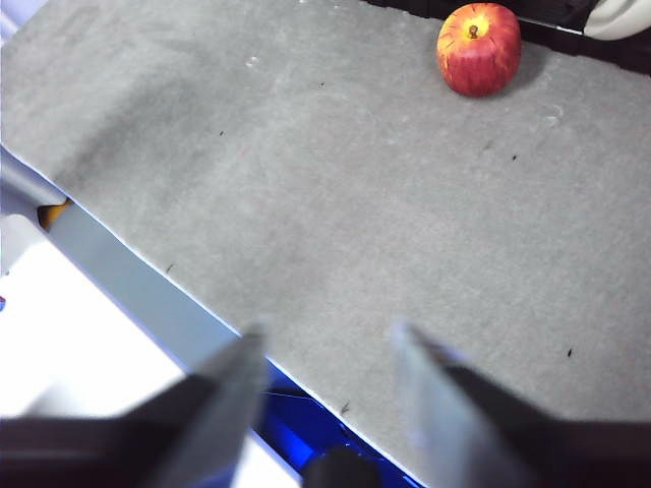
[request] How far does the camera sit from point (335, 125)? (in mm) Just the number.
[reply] 455
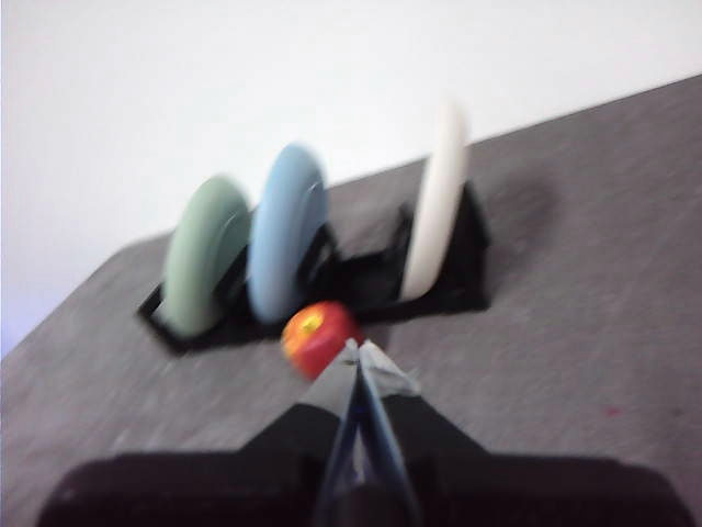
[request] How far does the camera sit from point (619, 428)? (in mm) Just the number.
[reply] 318
